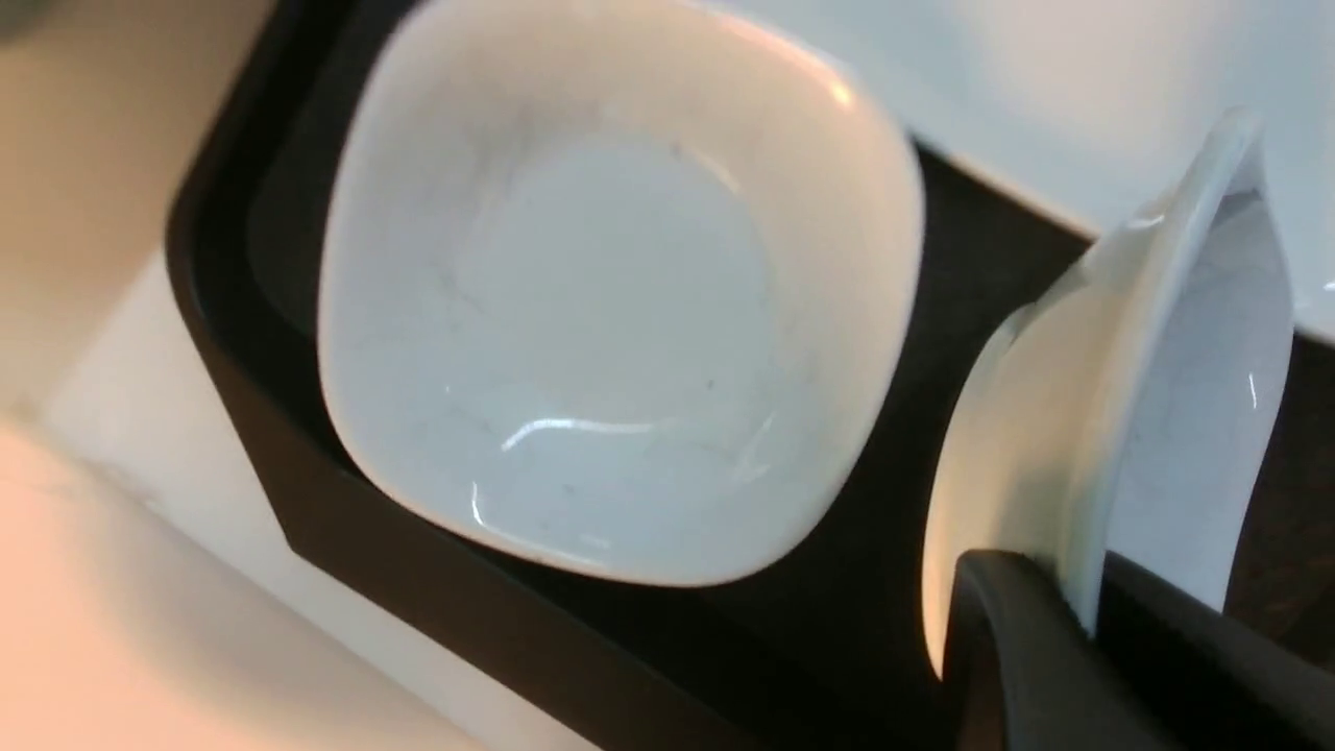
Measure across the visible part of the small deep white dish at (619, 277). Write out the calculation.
Physical span ~ 12.6 cm
Edges: (331, 208), (897, 355)
Apparent span = sqrt((897 - 331)**2 + (355 - 208)**2) = 585 px
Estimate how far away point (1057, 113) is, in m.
0.211
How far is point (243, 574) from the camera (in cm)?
25.0
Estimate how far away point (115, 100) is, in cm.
22.6
